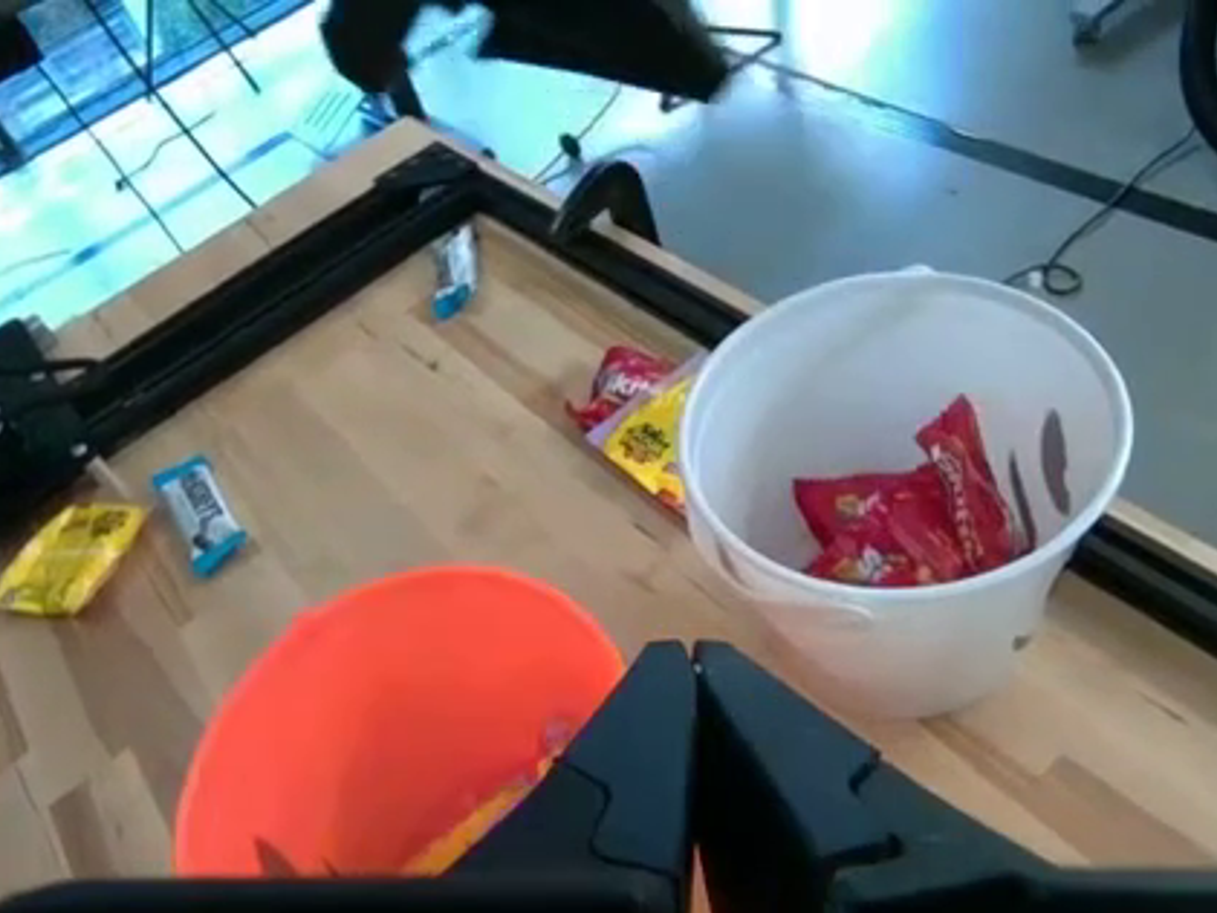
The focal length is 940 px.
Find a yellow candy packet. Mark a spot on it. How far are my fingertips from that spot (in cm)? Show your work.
Where the fingertips would meet: pixel (701, 679), depth ≈ 10.9 cm
Yellow candy packet: pixel (50, 582), depth ≈ 52.5 cm
Forward = object depth - fingertip depth = 52.5 - 10.9 = 41.6 cm
Right of the fingertips ≈ -32.6 cm
Down from the fingertips ≈ 1.7 cm
Total distance = sqrt(forward^2 + right^2 + down^2) = sqrt(41.6^2 + (-32.6)^2 + 1.7^2) = 52.9 cm
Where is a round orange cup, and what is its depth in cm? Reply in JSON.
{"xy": [440, 677], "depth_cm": 34.8}
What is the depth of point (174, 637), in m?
0.489
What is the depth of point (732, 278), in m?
1.924
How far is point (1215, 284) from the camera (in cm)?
159.6
